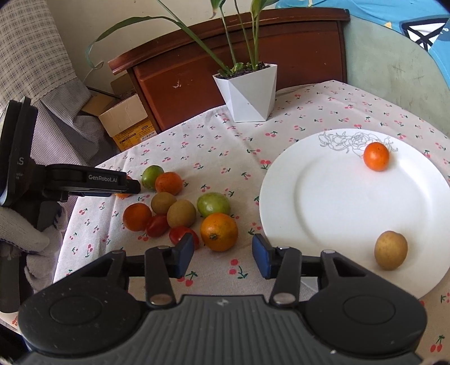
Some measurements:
Which statement about distance from the camera is true: the white faceted planter is nearer or the large orange located at column 219, row 228 is nearer?
[a] the white faceted planter is nearer
[b] the large orange is nearer
b
Scanning this photo from bottom to top, which do you reach first, the large orange located at column 219, row 228 or the white faceted planter?
[a] the large orange
[b] the white faceted planter
a
Suppose the large orange located at column 219, row 228 and the white faceted planter were shifted, keeping their distances from the camera, so it looked straight through both. Which would be at the back, the white faceted planter or the large orange located at column 219, row 228?
[a] the large orange
[b] the white faceted planter
b
If this photo were printed on thin paper, held up to a light and viewed from the back, on which side would the white plate located at column 321, row 199 be: right or left?
[a] left
[b] right
a
